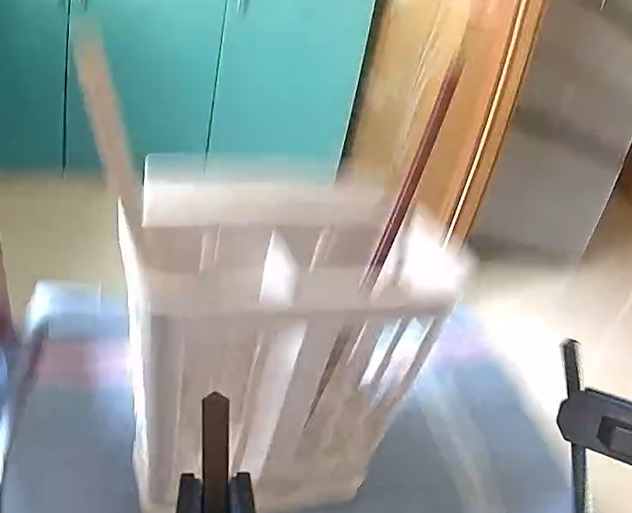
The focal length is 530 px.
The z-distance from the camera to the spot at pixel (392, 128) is 134 cm.
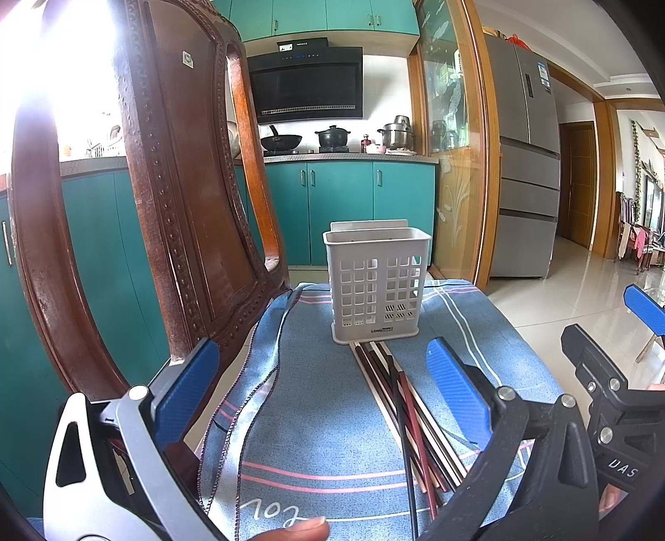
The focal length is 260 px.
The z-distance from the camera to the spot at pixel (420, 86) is 145 cm.
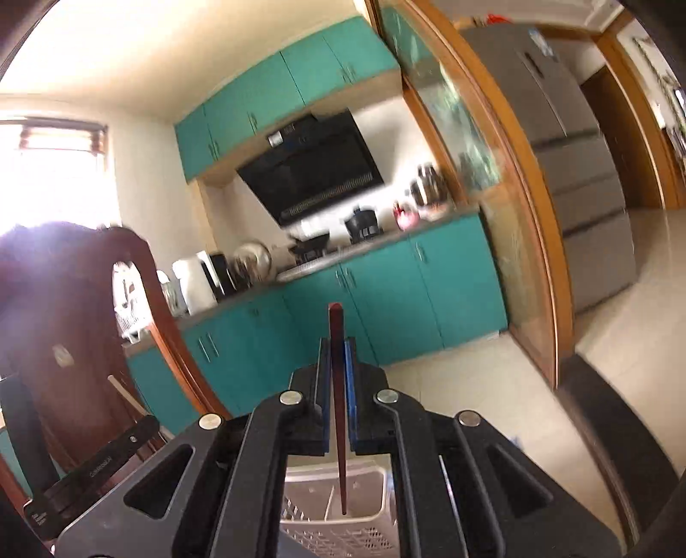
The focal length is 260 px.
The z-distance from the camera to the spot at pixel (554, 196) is 92 cm.
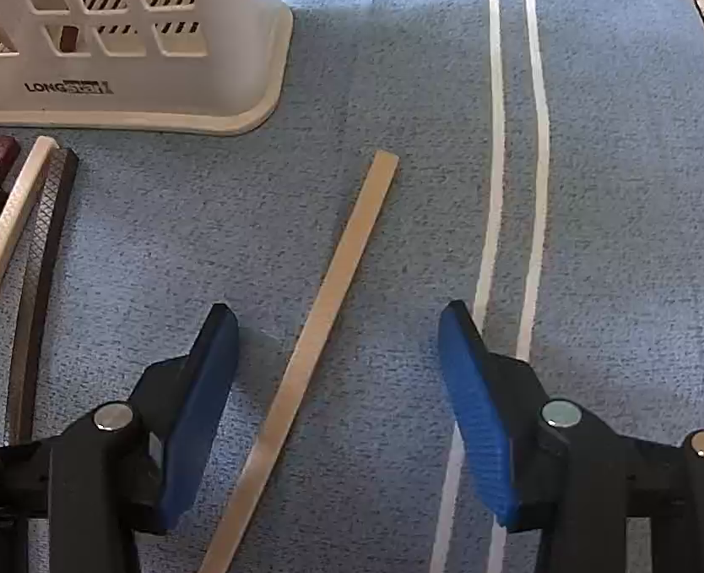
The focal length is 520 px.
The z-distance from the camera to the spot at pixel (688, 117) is 14 cm.
